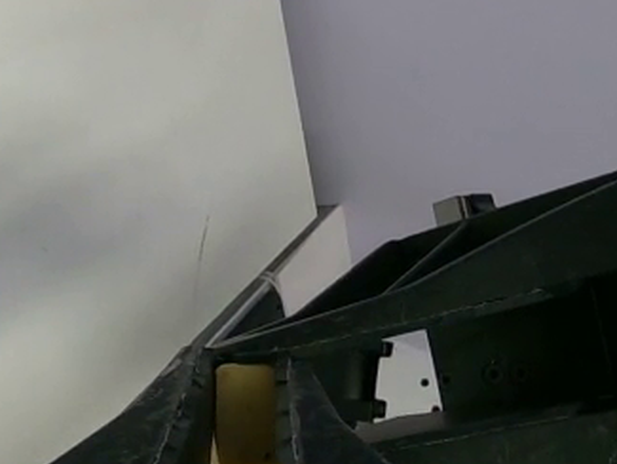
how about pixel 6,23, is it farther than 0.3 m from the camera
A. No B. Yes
B. Yes
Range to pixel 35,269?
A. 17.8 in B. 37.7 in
A. 17.8 in
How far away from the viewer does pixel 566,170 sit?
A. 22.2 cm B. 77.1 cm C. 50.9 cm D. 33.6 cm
B. 77.1 cm
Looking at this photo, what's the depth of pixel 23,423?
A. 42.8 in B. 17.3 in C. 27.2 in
B. 17.3 in
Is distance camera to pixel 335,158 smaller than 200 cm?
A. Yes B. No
A. Yes
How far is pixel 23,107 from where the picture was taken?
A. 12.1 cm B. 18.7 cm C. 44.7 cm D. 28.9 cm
C. 44.7 cm
